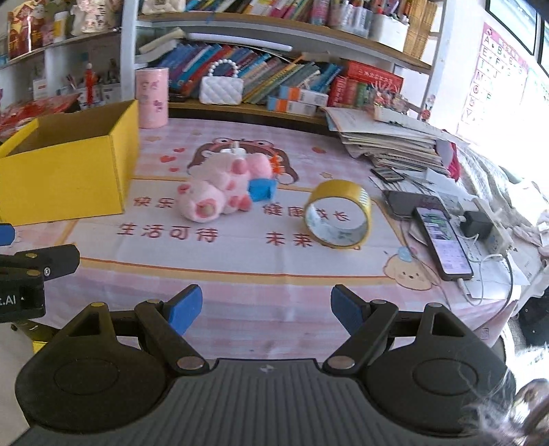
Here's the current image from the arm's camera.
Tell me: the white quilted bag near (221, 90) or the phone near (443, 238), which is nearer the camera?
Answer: The phone.
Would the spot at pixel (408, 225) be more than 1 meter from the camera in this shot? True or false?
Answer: False.
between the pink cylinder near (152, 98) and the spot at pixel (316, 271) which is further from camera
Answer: The pink cylinder near (152, 98).
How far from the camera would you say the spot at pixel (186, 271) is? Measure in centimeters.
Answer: Roughly 27.4 centimeters.
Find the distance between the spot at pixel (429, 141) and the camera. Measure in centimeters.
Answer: Roughly 53.6 centimeters.
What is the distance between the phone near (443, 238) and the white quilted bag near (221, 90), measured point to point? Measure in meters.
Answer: Roughly 0.677 meters.
